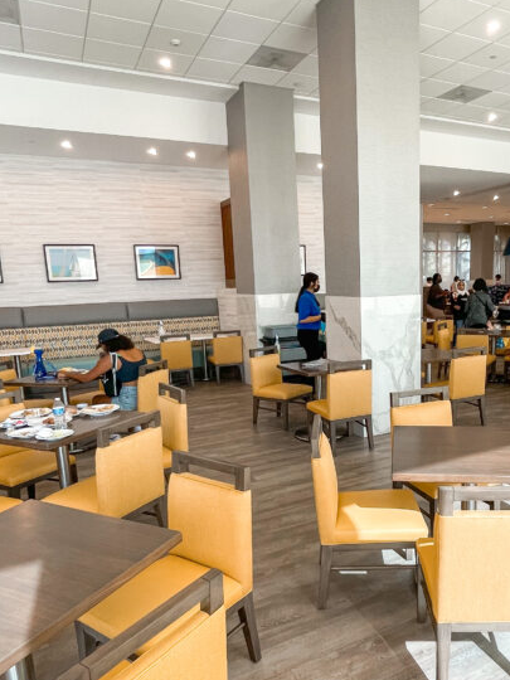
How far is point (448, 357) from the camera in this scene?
496cm

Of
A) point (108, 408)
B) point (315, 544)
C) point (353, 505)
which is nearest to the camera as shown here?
point (353, 505)

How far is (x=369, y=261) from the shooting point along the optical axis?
4.67 meters

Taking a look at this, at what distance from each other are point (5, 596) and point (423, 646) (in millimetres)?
1626

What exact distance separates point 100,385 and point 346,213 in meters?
3.43

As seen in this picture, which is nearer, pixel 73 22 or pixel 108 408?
pixel 108 408

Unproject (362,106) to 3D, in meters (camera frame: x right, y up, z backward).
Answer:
(0.97, 2.00, -4.50)

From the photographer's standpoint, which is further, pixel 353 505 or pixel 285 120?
pixel 285 120

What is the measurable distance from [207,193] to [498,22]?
223 inches

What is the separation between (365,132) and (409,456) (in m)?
3.26

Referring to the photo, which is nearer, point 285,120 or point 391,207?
point 391,207

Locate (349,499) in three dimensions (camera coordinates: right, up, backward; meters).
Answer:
(0.50, -0.82, -2.53)

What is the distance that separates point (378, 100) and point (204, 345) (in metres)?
4.96

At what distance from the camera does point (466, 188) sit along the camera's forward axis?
11188 millimetres

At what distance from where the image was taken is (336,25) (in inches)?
186

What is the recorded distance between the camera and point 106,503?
2499mm

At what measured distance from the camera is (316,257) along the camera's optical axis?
1047 centimetres

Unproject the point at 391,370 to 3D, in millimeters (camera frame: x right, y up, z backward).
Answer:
(1381, -322, -4922)

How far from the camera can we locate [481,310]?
280 inches

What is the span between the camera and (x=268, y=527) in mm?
3280

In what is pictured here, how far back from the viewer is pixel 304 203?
1023cm

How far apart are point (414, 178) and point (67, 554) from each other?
170 inches

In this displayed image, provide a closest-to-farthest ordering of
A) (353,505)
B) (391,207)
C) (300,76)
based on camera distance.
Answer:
(353,505)
(391,207)
(300,76)
